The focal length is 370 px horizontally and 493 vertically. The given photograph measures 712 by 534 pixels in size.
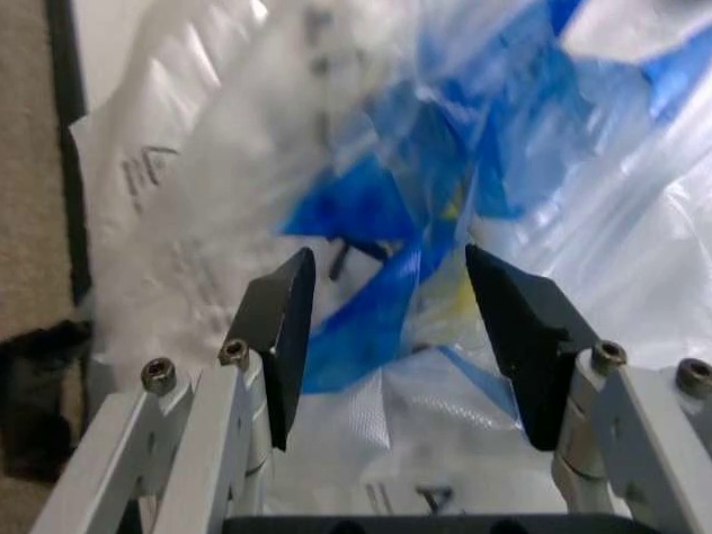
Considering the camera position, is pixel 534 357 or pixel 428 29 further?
pixel 428 29

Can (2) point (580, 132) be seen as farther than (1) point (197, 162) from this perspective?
No

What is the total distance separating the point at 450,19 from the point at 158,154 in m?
0.179

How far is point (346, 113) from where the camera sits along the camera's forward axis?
0.196m

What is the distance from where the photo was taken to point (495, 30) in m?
0.168

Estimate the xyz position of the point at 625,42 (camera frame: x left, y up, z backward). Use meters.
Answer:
(-0.120, 0.075, -0.162)

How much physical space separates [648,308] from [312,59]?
179 mm

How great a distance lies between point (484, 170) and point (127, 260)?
0.699 feet

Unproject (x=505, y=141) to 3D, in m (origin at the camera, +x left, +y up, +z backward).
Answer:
(-0.067, 0.043, -0.165)

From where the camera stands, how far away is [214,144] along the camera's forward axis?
0.688ft

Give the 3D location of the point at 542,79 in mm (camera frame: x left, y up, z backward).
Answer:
(-83, 63, -162)

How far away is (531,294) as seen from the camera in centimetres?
10.3

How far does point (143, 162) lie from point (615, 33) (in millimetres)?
259

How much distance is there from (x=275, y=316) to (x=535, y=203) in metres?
0.128

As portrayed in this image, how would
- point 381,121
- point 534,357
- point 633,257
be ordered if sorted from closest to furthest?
point 534,357, point 633,257, point 381,121

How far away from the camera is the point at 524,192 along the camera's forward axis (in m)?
0.167

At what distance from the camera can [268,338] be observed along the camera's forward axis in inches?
3.60

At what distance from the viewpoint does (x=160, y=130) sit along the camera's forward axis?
0.227 meters

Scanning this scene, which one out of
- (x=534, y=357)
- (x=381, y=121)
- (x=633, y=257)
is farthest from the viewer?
(x=381, y=121)

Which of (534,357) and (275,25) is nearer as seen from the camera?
(534,357)

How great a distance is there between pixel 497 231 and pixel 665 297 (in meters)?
0.065

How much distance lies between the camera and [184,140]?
0.222 metres

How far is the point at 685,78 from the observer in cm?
15.0
